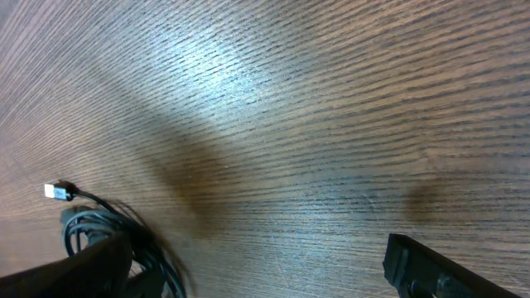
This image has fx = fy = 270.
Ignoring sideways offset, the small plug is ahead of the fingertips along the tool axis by 12.9 cm.
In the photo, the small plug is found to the left of the gripper.
